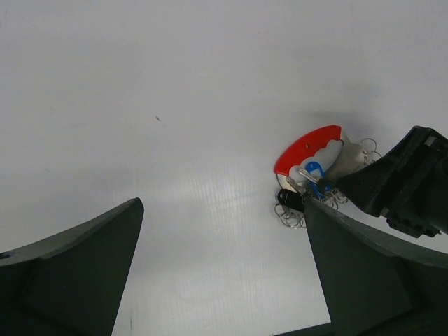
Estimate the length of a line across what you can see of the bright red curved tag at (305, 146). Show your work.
Real span ≈ 2.9 cm
Edges: (300, 138), (312, 156)
Apparent span = √((312 - 300)² + (156 - 138)²) = 22 px
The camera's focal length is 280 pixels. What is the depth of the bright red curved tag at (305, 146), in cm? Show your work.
Depth = focal length × real span / apparent span = 280 × 2.9 / 22 = 36.9 cm
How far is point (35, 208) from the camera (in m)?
0.283
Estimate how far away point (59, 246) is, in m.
0.082
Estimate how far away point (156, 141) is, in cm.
31.8
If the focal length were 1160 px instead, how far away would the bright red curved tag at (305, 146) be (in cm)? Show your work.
Depth = focal length × real span / apparent span = 1160 × 2.9 / 22 = 152.9 cm
